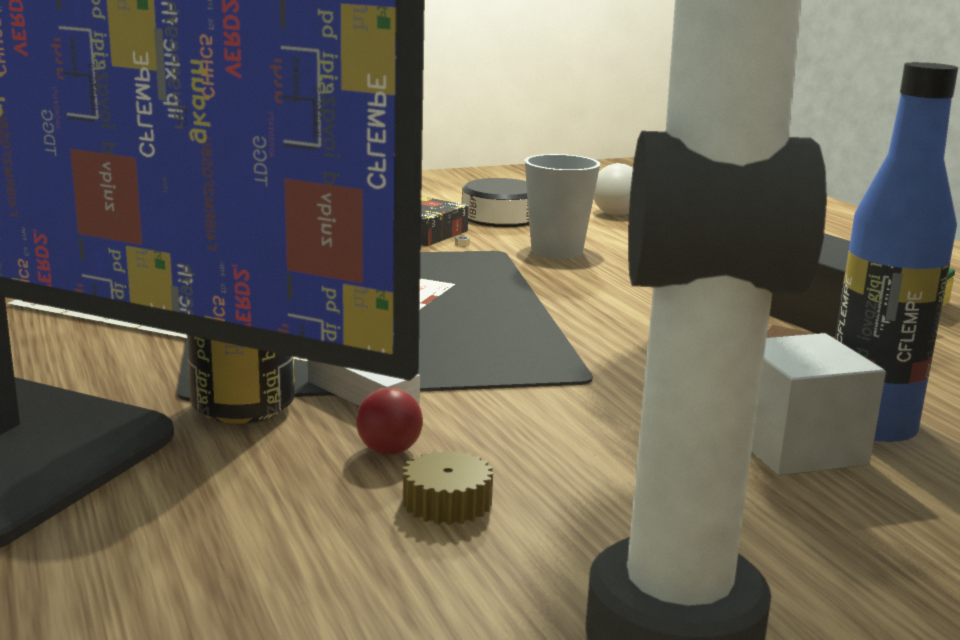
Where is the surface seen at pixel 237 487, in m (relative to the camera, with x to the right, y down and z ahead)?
(-0.136, 0.094, 0.621)

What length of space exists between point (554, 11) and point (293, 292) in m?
0.99

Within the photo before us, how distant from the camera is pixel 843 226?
1.21m

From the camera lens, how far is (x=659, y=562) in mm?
466

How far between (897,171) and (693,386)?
30.4cm

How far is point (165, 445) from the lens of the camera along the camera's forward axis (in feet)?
2.18

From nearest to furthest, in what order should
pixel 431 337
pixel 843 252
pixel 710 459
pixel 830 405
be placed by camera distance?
pixel 710 459
pixel 830 405
pixel 431 337
pixel 843 252

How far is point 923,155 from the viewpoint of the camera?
65.6 cm

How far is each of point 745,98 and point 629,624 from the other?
219mm

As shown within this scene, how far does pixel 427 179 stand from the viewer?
1355 millimetres

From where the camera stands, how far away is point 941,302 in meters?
0.69

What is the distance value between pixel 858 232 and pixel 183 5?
1.381ft

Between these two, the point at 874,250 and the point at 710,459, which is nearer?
the point at 710,459

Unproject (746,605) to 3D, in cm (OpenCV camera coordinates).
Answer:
(11.3, 12.1, 46.9)

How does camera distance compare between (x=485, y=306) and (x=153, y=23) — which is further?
(x=485, y=306)

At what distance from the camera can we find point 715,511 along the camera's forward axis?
1.489ft

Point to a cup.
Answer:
(560, 203)

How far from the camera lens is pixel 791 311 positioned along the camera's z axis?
0.91m

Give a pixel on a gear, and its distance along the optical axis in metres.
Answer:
(447, 487), 0.588 metres
